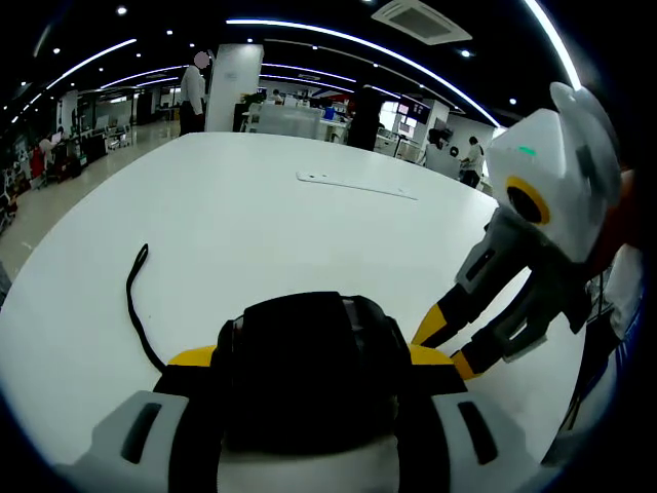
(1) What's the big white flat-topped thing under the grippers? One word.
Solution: Table
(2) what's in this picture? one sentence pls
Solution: A wrist-camera view of a gripper holding a black object with a strap over a white table, with a second gripper at the right and an open office behind.
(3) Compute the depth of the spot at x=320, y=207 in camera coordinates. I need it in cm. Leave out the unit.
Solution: 32.3
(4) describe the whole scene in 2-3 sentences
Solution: A gripper with yellow-tipped fingers has a black object between its jaws above a white table, and a thin black loop of cord lies to the left. Another gripper with yellow tips reaches in from the right, and a thin white strip lies farther back on the table. Behind it is an office with a dark ceiling, bright strip lights and a few people.
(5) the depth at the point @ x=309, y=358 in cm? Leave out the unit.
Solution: 6.6
